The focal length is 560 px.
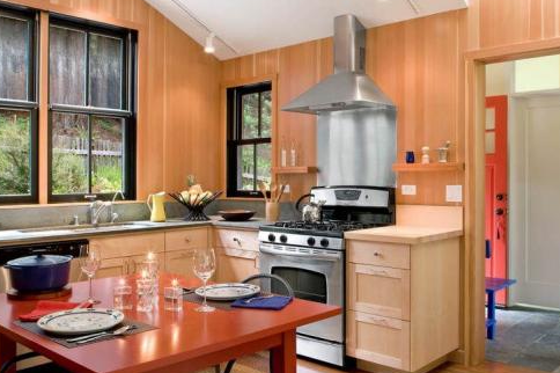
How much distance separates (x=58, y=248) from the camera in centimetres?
367

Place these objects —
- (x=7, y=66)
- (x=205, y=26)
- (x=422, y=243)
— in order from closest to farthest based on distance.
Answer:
(x=422, y=243) < (x=7, y=66) < (x=205, y=26)

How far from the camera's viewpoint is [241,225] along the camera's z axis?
446cm

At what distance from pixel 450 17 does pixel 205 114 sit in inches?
98.6

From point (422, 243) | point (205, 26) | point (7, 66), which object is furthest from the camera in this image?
point (205, 26)

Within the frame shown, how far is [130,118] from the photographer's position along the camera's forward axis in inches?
193

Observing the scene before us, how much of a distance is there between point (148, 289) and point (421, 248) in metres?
1.95

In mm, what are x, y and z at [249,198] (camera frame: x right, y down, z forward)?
(-291, 117, 5342)

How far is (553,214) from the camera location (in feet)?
18.0

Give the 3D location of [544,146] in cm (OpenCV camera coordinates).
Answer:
(262, -39, 555)

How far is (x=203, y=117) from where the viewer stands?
546 centimetres

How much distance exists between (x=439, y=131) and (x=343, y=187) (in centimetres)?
89

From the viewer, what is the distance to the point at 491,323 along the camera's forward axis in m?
4.33

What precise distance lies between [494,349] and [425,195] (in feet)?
4.28

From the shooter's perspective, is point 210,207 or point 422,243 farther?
point 210,207

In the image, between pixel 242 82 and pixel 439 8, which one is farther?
pixel 242 82

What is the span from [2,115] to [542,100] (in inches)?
190

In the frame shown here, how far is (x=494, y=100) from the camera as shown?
5629 mm

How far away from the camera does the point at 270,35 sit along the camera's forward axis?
495cm

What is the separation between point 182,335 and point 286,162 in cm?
333

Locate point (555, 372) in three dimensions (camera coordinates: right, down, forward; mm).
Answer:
(1836, 1236, 3674)

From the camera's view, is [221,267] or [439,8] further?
[221,267]

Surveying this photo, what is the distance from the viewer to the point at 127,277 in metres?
2.51
